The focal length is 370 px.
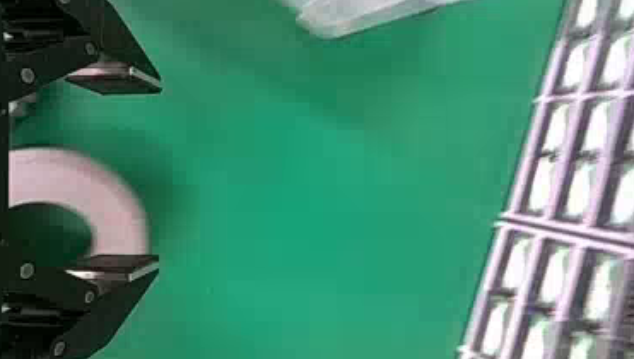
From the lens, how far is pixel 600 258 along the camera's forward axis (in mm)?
366

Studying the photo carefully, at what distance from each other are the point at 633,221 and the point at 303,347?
34.0 centimetres

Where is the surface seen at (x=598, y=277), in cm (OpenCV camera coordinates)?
(27.9, 9.7, 36.2)

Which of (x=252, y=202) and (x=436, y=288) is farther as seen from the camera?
(x=436, y=288)

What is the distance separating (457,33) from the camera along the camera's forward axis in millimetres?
395

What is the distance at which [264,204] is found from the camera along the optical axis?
0.296 m

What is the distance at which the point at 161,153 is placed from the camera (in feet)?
0.828

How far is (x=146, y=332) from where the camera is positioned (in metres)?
0.259

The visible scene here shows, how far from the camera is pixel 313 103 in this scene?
1.019ft

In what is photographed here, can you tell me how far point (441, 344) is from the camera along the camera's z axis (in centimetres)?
43.0

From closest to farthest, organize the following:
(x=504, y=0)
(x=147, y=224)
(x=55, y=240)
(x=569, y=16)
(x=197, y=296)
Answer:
1. (x=55, y=240)
2. (x=147, y=224)
3. (x=197, y=296)
4. (x=504, y=0)
5. (x=569, y=16)

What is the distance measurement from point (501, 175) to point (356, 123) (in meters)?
0.235

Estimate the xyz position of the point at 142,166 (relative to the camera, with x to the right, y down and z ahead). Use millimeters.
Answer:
(-117, -9, 247)

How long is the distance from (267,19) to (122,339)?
0.253 metres

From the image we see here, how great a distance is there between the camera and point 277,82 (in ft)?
0.957

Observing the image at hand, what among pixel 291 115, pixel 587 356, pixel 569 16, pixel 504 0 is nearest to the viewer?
pixel 291 115

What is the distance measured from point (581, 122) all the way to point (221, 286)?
17.12 inches

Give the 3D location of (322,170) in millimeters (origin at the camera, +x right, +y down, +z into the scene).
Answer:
(4, -8, 322)

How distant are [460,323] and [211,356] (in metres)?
0.304

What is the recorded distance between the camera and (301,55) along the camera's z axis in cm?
30.0

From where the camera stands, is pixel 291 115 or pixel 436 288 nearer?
pixel 291 115

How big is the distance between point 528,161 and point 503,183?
0.043 meters

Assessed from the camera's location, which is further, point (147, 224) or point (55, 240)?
point (147, 224)
